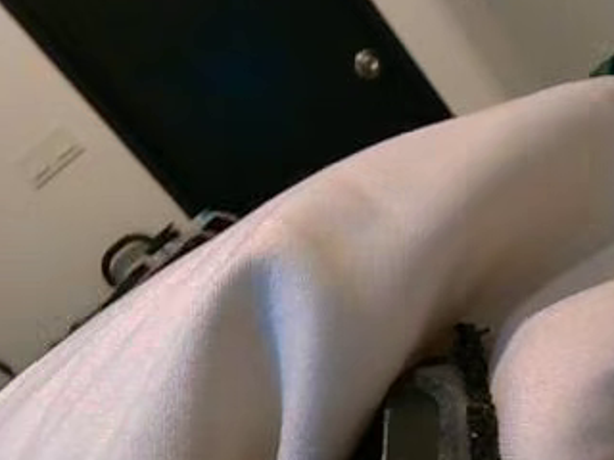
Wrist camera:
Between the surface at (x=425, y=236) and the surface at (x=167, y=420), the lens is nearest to the surface at (x=167, y=420).
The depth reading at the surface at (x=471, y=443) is 68 mm.
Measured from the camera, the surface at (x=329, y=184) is 101 mm away.
